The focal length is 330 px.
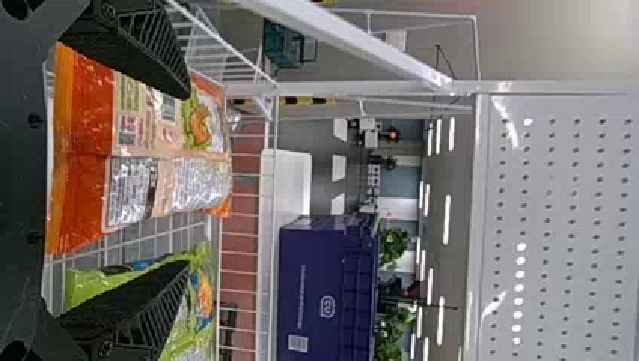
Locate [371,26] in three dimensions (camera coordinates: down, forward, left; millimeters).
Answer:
(-934, 1981, -316)

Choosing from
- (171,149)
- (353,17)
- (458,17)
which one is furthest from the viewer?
(353,17)

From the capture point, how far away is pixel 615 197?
0.355 m

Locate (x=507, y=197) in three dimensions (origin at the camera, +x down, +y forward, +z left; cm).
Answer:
(2.2, 37.8, -21.8)

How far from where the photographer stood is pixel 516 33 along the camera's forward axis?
5.994ft

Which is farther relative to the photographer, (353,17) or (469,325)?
(353,17)

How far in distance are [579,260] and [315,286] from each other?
816 mm

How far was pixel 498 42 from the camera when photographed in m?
1.850

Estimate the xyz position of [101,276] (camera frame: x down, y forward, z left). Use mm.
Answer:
(72, 239, 161)

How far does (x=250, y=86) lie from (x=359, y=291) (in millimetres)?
811

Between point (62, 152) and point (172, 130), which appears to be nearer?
point (62, 152)

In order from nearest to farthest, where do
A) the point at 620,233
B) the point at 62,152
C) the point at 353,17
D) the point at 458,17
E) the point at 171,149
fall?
the point at 62,152 < the point at 171,149 < the point at 620,233 < the point at 458,17 < the point at 353,17

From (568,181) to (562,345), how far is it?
0.191 metres

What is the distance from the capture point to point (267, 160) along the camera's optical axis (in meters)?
1.011

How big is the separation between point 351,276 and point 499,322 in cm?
68.5

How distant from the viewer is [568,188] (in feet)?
1.195

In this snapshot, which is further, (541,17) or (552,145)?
(541,17)

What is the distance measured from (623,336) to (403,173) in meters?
8.710

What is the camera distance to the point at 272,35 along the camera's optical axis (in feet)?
5.611

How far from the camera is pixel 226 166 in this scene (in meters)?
0.384

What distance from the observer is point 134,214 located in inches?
9.75

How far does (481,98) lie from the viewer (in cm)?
38.0

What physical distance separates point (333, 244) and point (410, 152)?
8.107 meters
